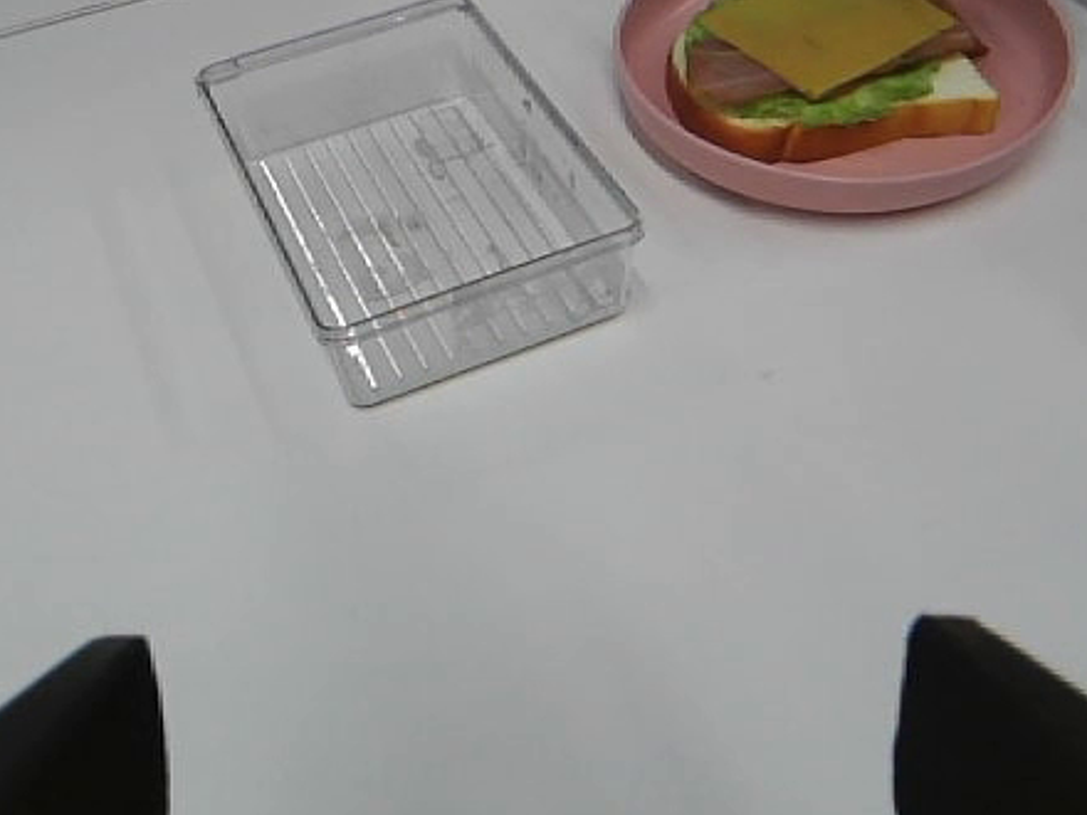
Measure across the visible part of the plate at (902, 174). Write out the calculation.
Actual size ≈ 20.5 cm
Edge pixels: (616, 66), (1073, 66)
Size in pixels = 1073 - 616 = 457 px
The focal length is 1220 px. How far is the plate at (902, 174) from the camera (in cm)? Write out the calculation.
Depth = focal length × actual size / size in pixels = 1220 × 20.5 / 457 = 54.7 cm
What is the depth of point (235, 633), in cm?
41.2
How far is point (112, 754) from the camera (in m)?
0.106
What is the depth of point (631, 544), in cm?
42.7
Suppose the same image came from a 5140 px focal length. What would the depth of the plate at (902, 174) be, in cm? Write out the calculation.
Depth = focal length × actual size / size in pixels = 5140 × 20.5 / 457 = 230.6 cm
